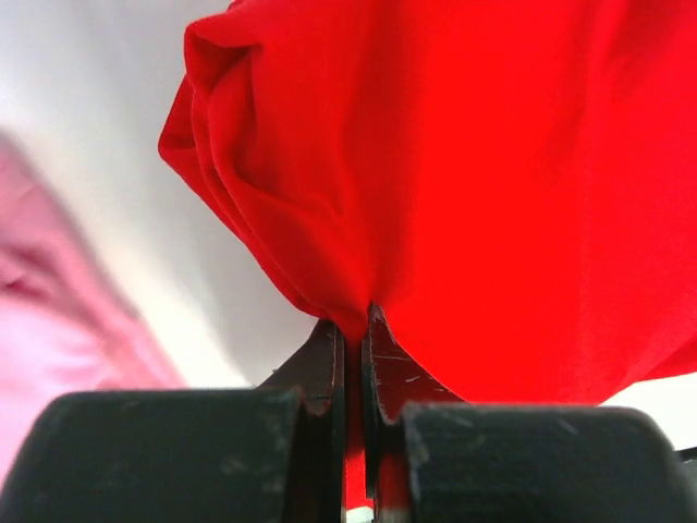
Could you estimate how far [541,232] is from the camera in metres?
0.182

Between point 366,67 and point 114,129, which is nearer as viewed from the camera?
point 366,67

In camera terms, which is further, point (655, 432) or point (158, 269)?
point (158, 269)

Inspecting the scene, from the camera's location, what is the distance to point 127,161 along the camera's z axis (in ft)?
0.540

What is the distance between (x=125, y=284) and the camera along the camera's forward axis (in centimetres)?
19.5

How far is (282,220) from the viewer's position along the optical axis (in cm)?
11.6

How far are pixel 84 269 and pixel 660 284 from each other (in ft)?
0.869

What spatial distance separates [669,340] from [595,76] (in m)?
0.145

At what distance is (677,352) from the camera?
23.2cm

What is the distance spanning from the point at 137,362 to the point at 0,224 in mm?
87

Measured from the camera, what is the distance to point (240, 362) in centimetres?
22.7

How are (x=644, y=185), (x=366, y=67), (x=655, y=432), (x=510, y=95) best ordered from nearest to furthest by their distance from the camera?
1. (x=655, y=432)
2. (x=366, y=67)
3. (x=510, y=95)
4. (x=644, y=185)

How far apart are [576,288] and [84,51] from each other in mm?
220

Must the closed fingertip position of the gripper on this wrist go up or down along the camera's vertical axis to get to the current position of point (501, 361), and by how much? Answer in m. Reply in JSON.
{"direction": "down", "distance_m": 0.029}

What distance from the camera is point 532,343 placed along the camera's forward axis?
20.8cm

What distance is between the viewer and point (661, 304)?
203 millimetres

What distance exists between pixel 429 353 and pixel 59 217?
0.538 feet

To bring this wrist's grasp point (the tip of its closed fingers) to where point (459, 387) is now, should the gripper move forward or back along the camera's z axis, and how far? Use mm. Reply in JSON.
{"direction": "forward", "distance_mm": 50}

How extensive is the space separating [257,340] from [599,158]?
17.7 centimetres

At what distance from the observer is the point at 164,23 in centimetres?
14.1

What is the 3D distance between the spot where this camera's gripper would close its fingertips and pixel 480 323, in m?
0.070

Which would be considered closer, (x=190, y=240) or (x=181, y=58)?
(x=181, y=58)

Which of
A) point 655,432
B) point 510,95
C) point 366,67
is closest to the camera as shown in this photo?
point 655,432

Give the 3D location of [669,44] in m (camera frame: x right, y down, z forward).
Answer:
(0.113, -0.078, 0.151)

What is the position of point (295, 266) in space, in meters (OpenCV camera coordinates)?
(-0.016, 0.001, 0.120)

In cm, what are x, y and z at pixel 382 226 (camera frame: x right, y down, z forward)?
(1.0, -1.3, 14.9)

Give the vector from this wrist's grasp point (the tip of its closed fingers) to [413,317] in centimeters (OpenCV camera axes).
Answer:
(2.3, 0.3, 2.1)
